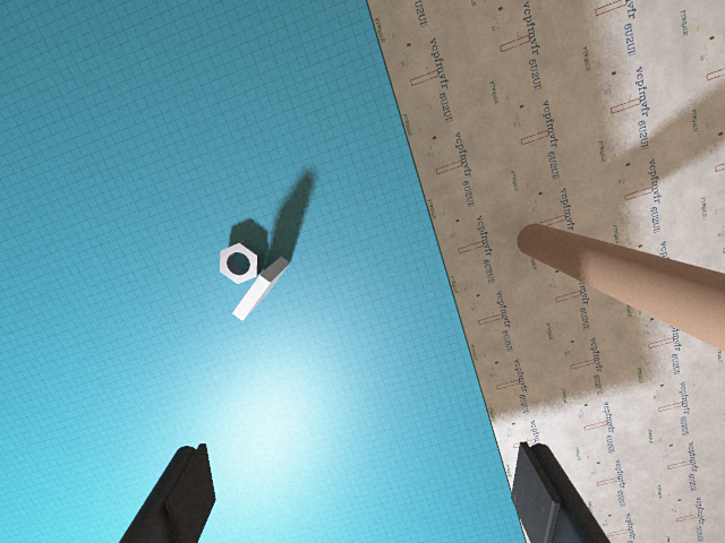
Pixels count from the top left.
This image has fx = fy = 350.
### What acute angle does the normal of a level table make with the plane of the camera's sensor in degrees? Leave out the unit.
75

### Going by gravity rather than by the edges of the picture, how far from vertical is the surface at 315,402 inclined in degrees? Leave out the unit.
90

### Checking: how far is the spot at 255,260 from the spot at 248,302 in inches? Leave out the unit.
2.4

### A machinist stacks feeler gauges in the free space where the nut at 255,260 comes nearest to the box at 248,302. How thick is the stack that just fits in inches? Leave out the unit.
0.3

